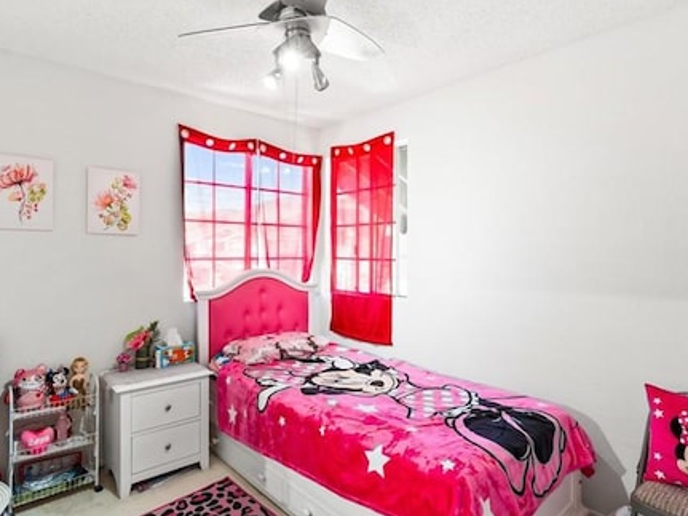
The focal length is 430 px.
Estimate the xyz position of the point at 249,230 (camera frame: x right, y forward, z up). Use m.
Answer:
(-0.81, 3.58, 0.23)

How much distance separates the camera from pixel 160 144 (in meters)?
3.05

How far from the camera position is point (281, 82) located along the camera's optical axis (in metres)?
3.08

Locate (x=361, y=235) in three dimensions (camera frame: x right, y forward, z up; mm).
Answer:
(132, 3720, 197)

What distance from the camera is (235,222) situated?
3479 mm

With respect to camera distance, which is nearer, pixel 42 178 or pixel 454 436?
pixel 454 436

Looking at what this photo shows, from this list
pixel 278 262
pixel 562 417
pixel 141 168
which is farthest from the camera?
pixel 278 262

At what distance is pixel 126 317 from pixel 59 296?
0.45 m

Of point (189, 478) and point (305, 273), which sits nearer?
point (189, 478)

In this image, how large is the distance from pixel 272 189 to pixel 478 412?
242 centimetres

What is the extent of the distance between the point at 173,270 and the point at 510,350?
241 cm

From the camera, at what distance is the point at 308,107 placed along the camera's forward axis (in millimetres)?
3600

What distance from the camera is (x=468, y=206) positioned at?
308 centimetres

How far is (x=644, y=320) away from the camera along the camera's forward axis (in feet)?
7.76

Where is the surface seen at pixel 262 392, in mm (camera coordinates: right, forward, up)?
(-498, 2551, -798)

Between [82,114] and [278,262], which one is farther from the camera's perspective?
[278,262]

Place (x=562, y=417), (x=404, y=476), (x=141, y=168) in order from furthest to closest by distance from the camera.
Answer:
1. (x=141, y=168)
2. (x=562, y=417)
3. (x=404, y=476)

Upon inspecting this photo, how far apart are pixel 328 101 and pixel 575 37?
67.0 inches

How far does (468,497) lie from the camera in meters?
1.62

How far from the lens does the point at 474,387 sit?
2.75m

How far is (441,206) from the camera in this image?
325 cm

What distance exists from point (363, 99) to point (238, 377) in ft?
7.54

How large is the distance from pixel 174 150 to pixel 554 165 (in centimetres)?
258
